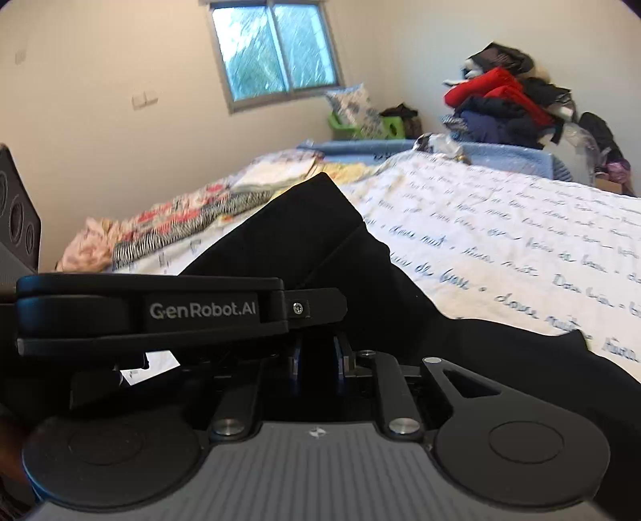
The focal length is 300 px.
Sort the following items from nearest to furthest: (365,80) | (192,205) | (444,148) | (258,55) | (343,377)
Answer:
(343,377) → (444,148) → (192,205) → (258,55) → (365,80)

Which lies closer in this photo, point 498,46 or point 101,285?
point 101,285

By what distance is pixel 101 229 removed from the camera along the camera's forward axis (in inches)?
39.96

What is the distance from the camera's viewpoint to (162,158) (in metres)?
1.683

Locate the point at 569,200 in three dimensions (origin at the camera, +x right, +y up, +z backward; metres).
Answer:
(0.476, 0.132, -0.405)

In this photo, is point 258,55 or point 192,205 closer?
point 192,205

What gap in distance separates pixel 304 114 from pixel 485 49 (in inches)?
58.41

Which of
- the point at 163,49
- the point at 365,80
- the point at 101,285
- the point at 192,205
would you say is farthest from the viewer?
the point at 365,80

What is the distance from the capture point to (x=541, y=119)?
1229mm

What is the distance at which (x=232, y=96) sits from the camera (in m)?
1.842

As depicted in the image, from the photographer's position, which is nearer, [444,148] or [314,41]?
[444,148]

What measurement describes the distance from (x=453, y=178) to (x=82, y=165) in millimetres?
1991

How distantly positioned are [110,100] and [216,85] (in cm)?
76.7

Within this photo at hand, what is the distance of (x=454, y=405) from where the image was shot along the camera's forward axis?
61 millimetres

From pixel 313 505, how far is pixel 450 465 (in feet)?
0.085

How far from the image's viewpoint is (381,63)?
237.8 centimetres

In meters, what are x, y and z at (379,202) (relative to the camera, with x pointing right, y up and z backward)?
(0.115, 0.127, -0.547)

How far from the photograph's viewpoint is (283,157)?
1210 mm

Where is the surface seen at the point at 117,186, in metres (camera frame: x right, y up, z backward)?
(-1.274, 0.538, -1.549)

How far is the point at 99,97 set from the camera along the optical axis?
50.74 inches

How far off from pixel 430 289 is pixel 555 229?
0.247 m

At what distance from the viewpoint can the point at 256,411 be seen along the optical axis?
0.206 ft

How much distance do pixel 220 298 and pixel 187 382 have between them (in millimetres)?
26
